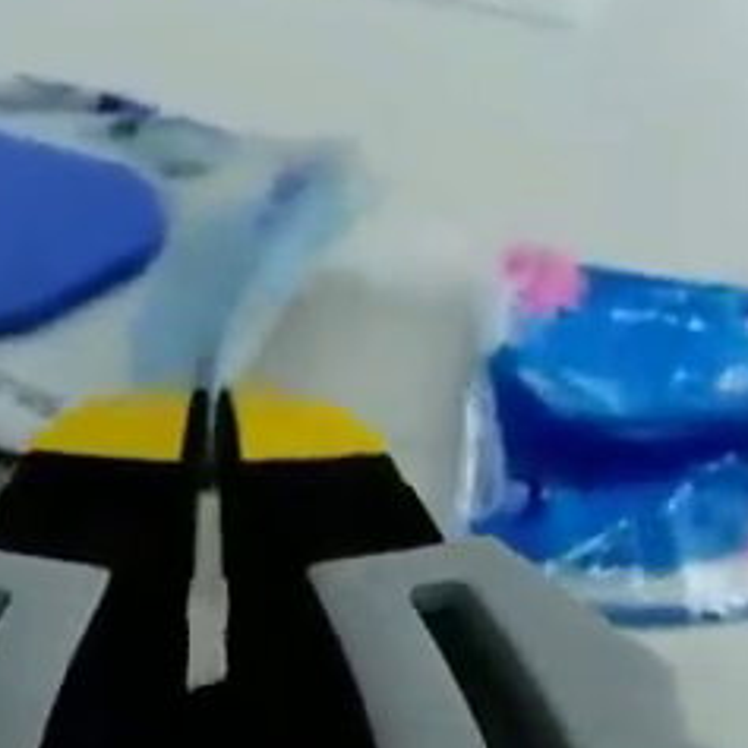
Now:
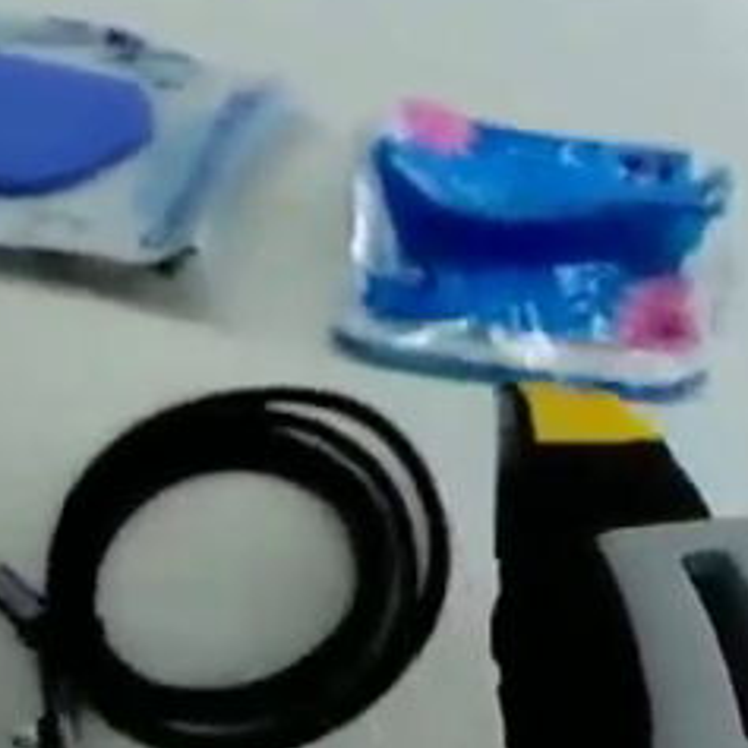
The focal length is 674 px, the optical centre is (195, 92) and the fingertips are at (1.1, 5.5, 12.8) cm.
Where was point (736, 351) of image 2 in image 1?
out of view
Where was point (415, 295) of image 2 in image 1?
[522, 523]
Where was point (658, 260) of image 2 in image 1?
out of view
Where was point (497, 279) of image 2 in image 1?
[618, 493]
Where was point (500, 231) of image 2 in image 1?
[635, 445]
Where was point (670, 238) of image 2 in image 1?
out of view
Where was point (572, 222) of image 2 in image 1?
[718, 427]
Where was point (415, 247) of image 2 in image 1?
[524, 462]
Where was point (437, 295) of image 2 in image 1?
[548, 519]
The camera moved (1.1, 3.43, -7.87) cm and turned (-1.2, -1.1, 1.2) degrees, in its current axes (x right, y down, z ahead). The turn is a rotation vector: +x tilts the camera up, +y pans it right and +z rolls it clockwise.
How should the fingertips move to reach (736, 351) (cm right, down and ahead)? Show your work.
Same point in image 1: out of view, so can't triangulate
Estimated depth ≈ 16.5 cm
Right of the camera ≈ 18.9 cm
Down from the camera ≈ 9.1 cm
From the fingertips = (right, down, depth) − fingertips = (18.9, 9.1, 16.5) − (1.1, 5.5, 12.8) = (17.8, 3.6, 3.7) cm
Between the fingers? no
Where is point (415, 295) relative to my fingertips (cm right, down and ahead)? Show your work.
Same point in image 1: (522, 523)
Lens distortion: too large to triangulate
Estimated depth ≈ 20.0 cm
Right of the camera ≈ 7.0 cm
Down from the camera ≈ 6.5 cm
From the fingertips = (right, down, depth) − fingertips = (7.0, 6.5, 20.0) − (1.1, 5.5, 12.8) = (5.9, 1.0, 7.2) cm
Between the fingers? no
